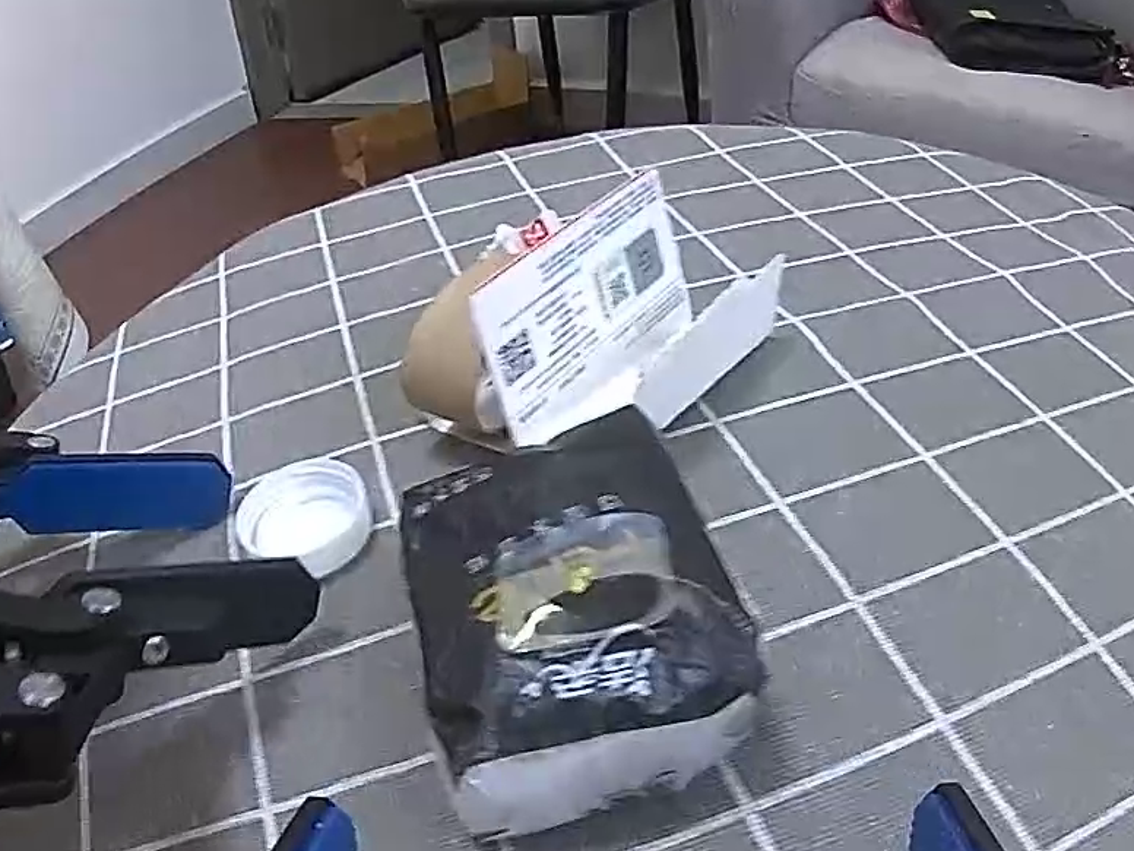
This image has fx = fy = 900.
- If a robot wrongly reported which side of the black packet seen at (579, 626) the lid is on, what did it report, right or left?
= right
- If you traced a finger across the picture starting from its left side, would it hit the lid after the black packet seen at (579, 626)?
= no
